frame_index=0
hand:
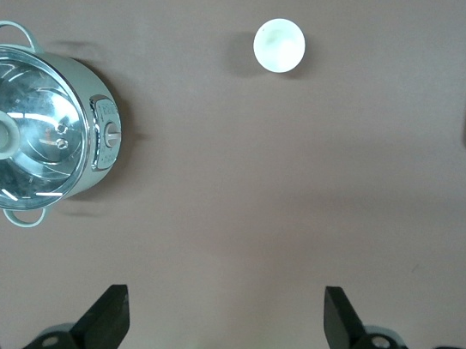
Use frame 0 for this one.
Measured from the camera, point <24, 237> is 68.4 cm away.
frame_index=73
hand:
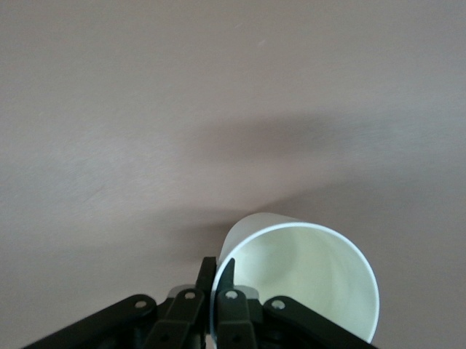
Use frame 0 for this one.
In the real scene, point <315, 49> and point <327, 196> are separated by 26.7 cm, point to point.
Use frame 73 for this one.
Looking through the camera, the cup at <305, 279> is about 19.8 cm away.
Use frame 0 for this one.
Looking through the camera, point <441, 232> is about 62.3 cm away.
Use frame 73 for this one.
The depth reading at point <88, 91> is 21.3 cm.
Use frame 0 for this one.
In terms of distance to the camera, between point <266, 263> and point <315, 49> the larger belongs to point <266, 263>.
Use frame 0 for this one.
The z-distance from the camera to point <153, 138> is 62.3 cm.
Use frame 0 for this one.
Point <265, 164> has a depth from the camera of 61.9 cm.
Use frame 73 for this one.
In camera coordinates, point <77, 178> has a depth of 21.7 cm.
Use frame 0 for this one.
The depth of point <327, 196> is 62.4 cm.
